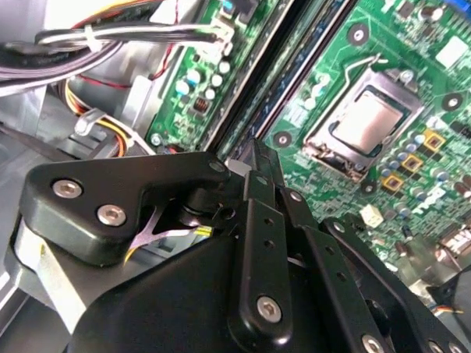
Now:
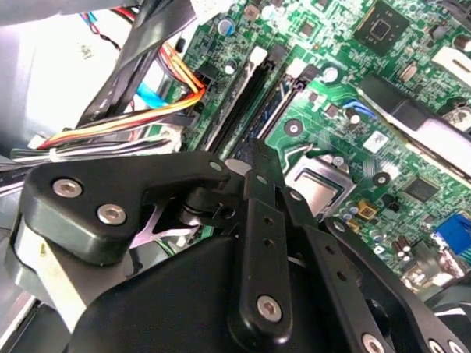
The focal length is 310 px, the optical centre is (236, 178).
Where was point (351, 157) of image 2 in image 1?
[421, 72]
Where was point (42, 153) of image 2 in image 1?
[76, 31]
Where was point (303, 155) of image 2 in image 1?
[368, 68]
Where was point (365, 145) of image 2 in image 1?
[438, 57]
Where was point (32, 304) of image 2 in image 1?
hidden
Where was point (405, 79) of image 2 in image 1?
out of view
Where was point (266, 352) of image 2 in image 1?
on the gripper
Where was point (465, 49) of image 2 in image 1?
out of view
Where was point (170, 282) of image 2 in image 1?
on the gripper
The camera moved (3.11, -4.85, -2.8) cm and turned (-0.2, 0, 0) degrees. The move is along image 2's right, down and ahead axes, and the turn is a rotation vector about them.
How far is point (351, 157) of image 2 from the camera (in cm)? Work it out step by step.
Match in image 1: (421, 72)
Lens distortion: small
Corrected for the turn = (421, 72) rotated by (0.2, 0, 0) degrees = (421, 71)
Disparity in y = 71 - 157 = -86 px
Pixels from centre = 71 - 178 = -107 px
Depth = (focal length × move down - pixels from centre × move ahead) / disparity = (310 × (-4.85) - (-107) × (-2.8)) / (-86) = (-1503.5 - 299.6) / (-86) = -1803.1 / (-86) = 21.0 cm
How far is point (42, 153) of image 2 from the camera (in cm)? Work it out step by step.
Match in image 1: (76, 31)
Lens distortion: small
Corrected for the turn = (76, 31) rotated by (0.2, 0, 0) degrees = (76, 30)
Disparity in y = 30 - 153 = -123 px
Pixels from centre = 30 - 178 = -148 px
Depth = (focal length × move down - pixels from centre × move ahead) / disparity = (310 × (-4.85) - (-148) × (-2.8)) / (-123) = (-1503.5 - 414.4) / (-123) = -1917.9 / (-123) = 15.6 cm
